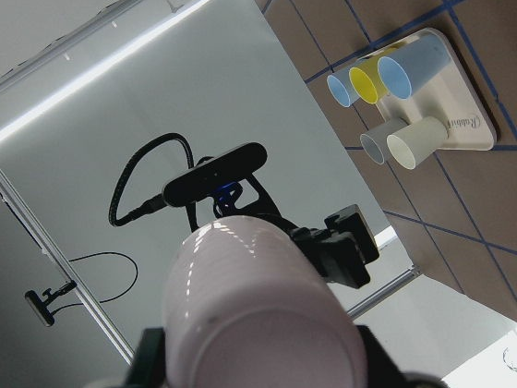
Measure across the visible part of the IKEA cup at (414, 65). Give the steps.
Actual span ≈ 6.3 cm
Edges: (404, 46), (424, 83)
Span in pixels = sqrt((424 - 404)^2 + (83 - 46)^2) = 42 px
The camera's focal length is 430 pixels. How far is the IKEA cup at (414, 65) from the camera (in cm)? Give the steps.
Depth = focal length * actual span / span in pixels = 430 * 6.3 / 42 = 64.5 cm
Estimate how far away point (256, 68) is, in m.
2.41
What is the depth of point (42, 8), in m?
2.28
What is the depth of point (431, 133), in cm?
76.7
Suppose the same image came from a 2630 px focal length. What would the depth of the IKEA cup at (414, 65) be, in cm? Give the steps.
Depth = focal length * actual span / span in pixels = 2630 * 6.3 / 42 = 394.5 cm
